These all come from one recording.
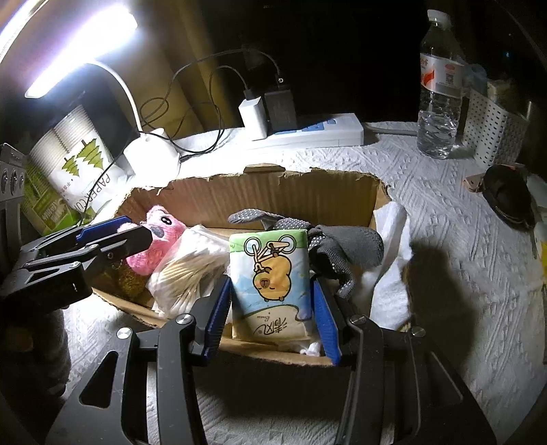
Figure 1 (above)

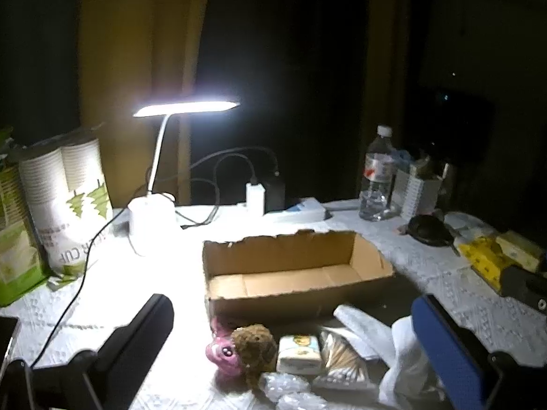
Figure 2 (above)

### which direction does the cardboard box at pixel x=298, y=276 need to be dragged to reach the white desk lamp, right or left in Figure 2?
Left.

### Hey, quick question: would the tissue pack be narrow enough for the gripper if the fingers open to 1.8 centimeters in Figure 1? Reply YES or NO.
NO.

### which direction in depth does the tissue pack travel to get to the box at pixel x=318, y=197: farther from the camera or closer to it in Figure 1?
Farther.

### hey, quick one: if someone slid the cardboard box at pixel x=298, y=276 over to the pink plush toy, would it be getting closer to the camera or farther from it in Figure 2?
Closer.

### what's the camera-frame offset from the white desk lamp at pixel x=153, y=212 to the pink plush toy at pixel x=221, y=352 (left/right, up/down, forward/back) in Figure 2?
Right: 17.2 centimeters, down: 15.5 centimeters, back: 19.5 centimeters.

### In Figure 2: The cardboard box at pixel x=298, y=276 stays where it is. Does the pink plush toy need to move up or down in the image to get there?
Up.

